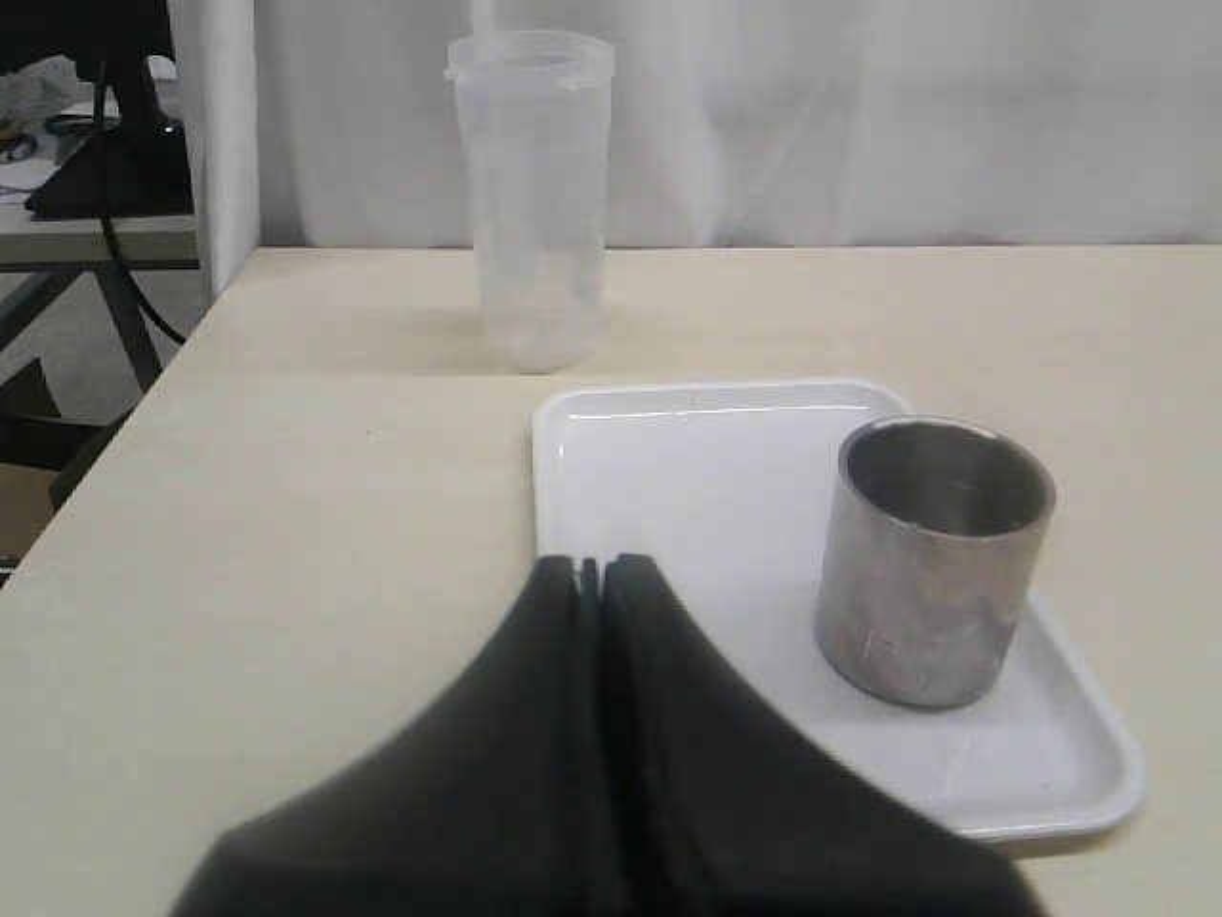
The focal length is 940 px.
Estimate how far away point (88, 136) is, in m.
0.854
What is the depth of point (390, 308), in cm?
59.8
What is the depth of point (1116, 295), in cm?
61.9
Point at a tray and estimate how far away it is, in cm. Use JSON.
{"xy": [711, 478], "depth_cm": 45.3}
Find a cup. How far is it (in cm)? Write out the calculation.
Pixel: (940, 505)
Edges: (891, 699), (960, 423)
Apparent size = sqrt((960 - 891)^2 + (699 - 423)^2) = 284 px
Actual size ≈ 10.5 cm
Distance from the camera = focal length * actual size / apparent size = 940 * 10.5 / 284 = 34.8 cm
